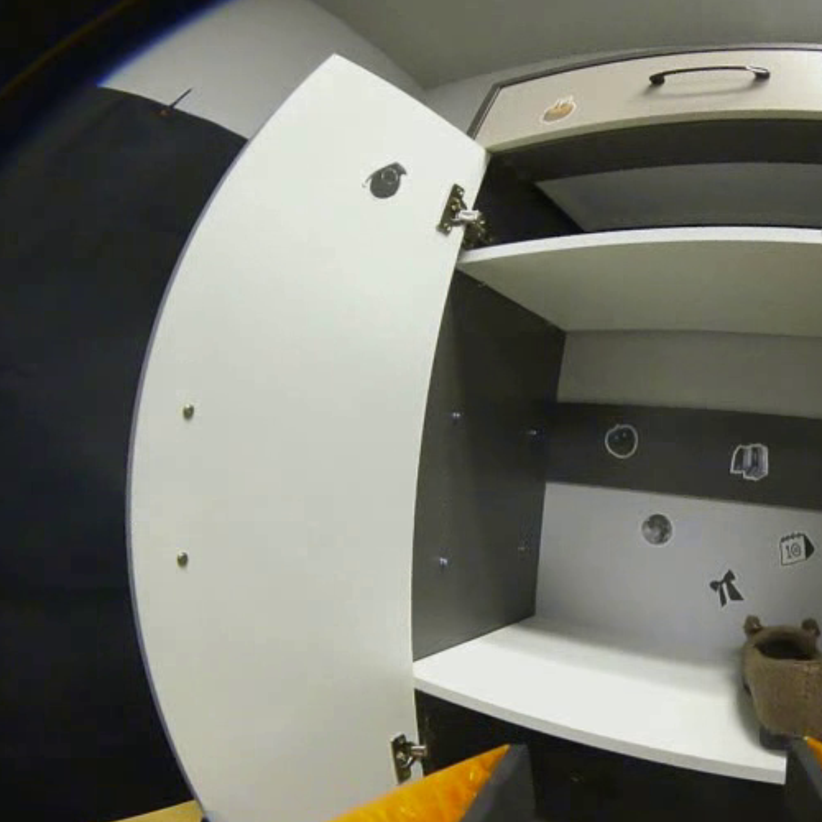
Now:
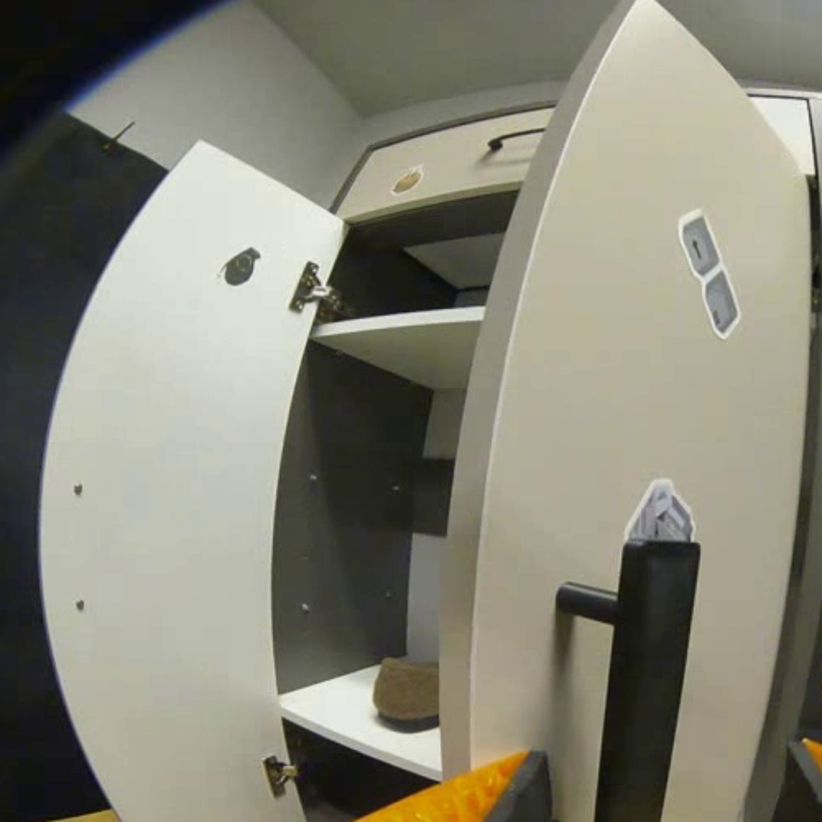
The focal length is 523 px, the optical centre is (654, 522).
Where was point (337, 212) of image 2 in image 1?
[477, 139]
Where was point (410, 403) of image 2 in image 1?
[543, 344]
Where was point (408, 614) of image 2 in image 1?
[538, 571]
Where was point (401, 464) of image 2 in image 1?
[536, 407]
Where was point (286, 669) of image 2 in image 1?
[422, 632]
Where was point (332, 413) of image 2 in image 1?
[472, 347]
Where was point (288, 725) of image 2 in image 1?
[422, 698]
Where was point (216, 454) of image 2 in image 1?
[356, 379]
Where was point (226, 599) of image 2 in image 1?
[361, 549]
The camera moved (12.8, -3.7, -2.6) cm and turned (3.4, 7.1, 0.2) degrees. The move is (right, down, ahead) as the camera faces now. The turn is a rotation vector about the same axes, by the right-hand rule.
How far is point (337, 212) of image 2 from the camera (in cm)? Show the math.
In image 1: (477, 139)
Lens distortion: too large to triangulate
Estimated depth ~ 43.7 cm
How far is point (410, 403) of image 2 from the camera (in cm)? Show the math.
In image 1: (543, 344)
Lens distortion: too large to triangulate
Estimated depth ~ 67.4 cm
